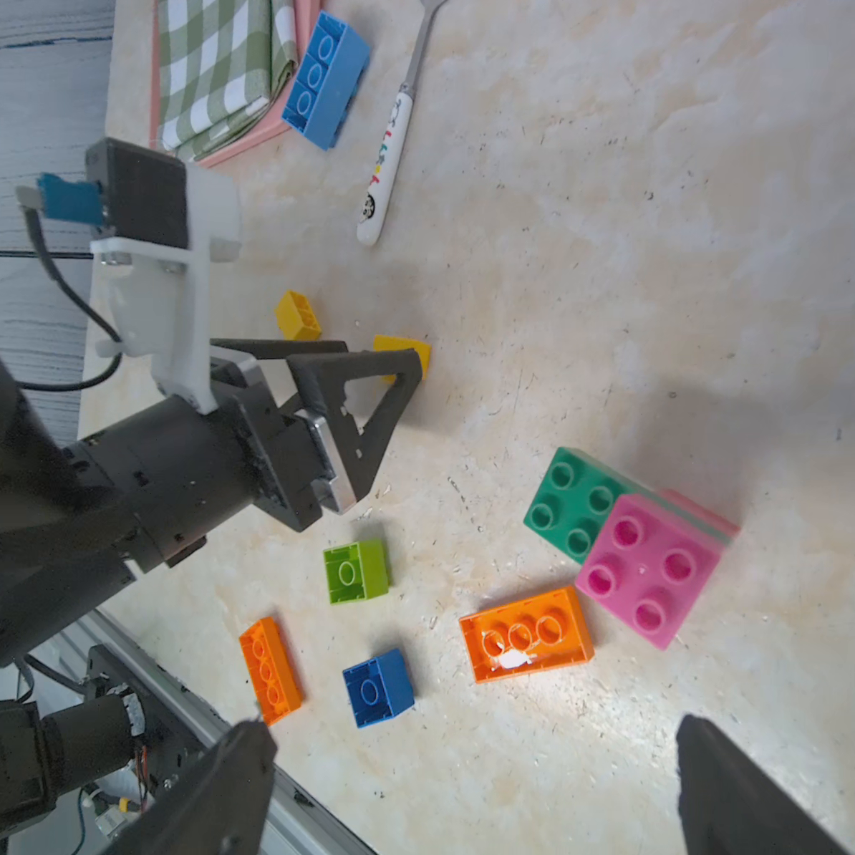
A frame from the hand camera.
Q1. Which side of the blue square plastic brick at (377,682), left or right in the camera view, faces away from the pink top brick at (649,565)?
[a] right [b] left
A1. b

Q2. Suppose a calibration error shifted a marker from the pink top brick at (649,565) to the blue square plastic brick at (377,682). In which direction is the shift, right or left?
[a] right [b] left
A2. b

Q3. If the rule is 'grab the pink top brick at (649,565) unless it is closer to the camera than the blue square plastic brick at (377,682)', should the pink top brick at (649,565) be grabbed?
[a] yes [b] no
A3. b

Q4. A shout from the camera bounces off each object. Which of the pink top brick at (649,565) or the blue square plastic brick at (377,682) sends its echo back slower?
[a] the pink top brick [b] the blue square plastic brick
A4. b

